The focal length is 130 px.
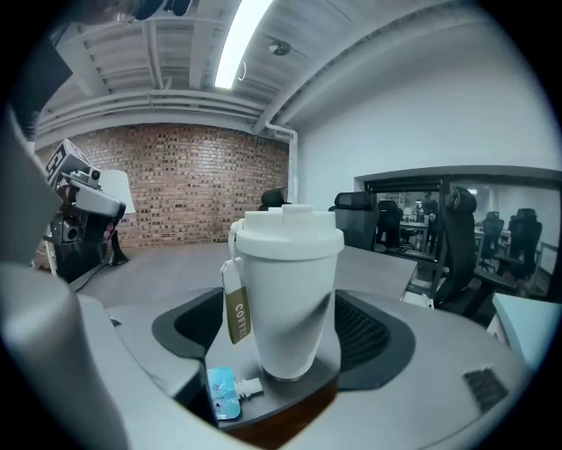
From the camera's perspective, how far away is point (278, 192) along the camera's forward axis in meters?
1.101

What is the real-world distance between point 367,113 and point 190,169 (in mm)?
2445

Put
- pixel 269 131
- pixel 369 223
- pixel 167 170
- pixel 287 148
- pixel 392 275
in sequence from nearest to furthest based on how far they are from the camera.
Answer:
pixel 392 275
pixel 369 223
pixel 167 170
pixel 269 131
pixel 287 148

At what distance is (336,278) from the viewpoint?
35.8 cm

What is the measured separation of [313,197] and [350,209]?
781 millimetres

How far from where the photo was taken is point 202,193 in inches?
70.10

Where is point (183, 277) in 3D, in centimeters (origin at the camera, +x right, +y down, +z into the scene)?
(-29.1, 16.2, 33.4)

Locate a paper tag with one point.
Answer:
(234, 308)

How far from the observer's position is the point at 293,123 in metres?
2.111

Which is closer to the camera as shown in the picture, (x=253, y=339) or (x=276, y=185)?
(x=253, y=339)

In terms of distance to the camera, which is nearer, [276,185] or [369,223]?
[369,223]

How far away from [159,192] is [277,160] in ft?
6.700

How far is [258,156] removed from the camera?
7.104 feet

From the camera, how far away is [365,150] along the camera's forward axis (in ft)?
3.952

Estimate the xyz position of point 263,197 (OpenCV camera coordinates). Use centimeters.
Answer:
(-16.0, -26.7, 129.5)

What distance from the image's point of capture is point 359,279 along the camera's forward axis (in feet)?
1.101

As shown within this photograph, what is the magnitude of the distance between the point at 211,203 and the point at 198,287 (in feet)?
6.022

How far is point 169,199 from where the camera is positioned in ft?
5.087
